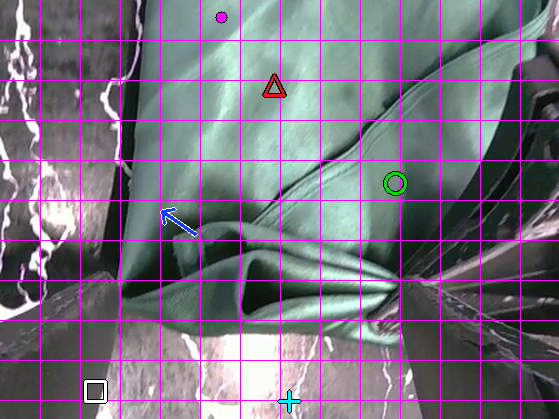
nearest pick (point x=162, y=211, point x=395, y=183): point x=162, y=211
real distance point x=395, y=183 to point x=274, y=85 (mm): 75
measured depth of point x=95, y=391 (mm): 127
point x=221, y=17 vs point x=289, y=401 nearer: point x=221, y=17
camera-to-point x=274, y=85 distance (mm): 206
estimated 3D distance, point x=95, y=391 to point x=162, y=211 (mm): 67
